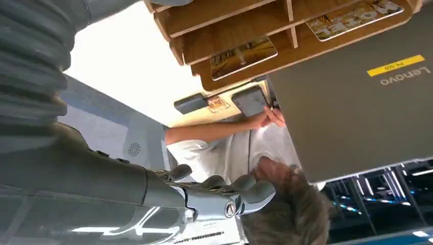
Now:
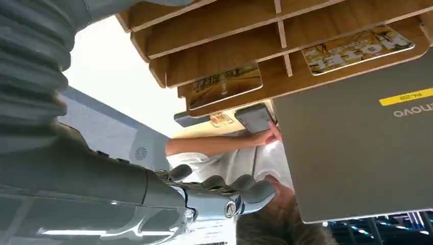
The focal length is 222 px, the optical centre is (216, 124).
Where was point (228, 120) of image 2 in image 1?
[225, 104]
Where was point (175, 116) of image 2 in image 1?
[175, 103]
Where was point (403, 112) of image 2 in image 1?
[388, 80]
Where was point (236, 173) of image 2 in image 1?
[233, 158]
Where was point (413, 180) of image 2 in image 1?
[401, 138]
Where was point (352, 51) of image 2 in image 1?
[351, 18]
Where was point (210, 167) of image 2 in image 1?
[209, 154]
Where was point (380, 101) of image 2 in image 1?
[368, 72]
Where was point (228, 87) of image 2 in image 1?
[245, 58]
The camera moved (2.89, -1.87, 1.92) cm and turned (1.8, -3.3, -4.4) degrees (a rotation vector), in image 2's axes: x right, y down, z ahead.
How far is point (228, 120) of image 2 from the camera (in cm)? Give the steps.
In image 1: (225, 104)
Lens distortion: small
With the camera's turn undone = (225, 104) rotated by (-1.8, 3.3, 4.4) degrees = (239, 112)
Disparity in x = 239 − 228 = 11 px
Pixels from centre = 239 − 216 = 23 px
Depth = (focal length × move right − pixels from centre × move ahead) ÷ disparity = (222 × 2.89 − 23 × 1.92) ÷ 11 = (641.58 − 44.16) ÷ 11 = 597.42 ÷ 11 = 54.3 cm
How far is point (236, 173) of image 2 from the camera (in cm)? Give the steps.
In image 1: (233, 158)
Lens distortion: small
With the camera's turn undone = (233, 158) rotated by (-1.8, 3.3, 4.4) degrees = (243, 167)
Disparity in x = 243 − 236 = 7 px, too small to triangulate
Depth by eye ≈ 63.8 cm
